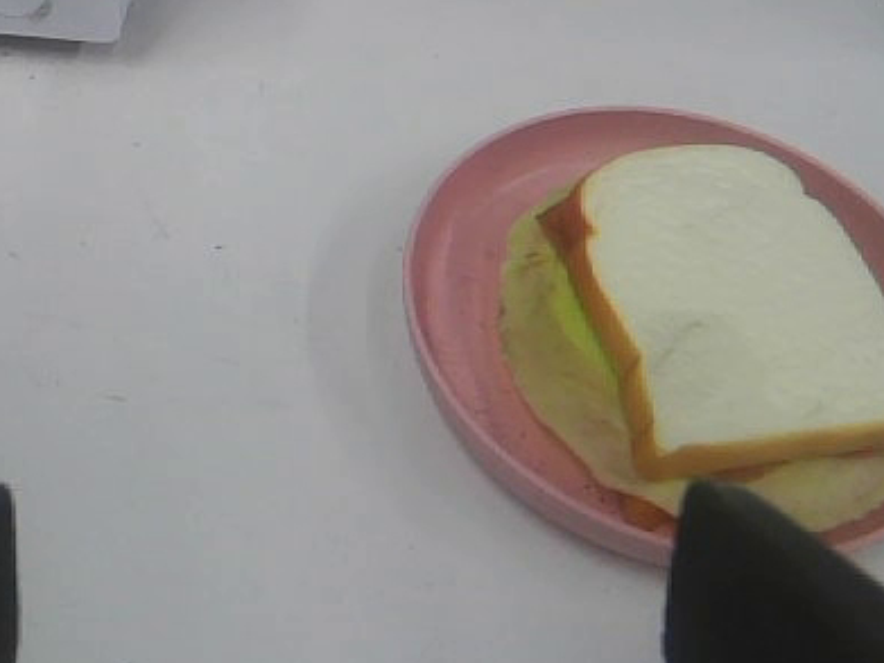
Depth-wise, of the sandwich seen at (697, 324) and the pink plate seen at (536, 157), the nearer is the sandwich.
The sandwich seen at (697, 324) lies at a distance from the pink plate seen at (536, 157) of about 12 centimeters.
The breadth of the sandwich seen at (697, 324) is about 13 centimeters.
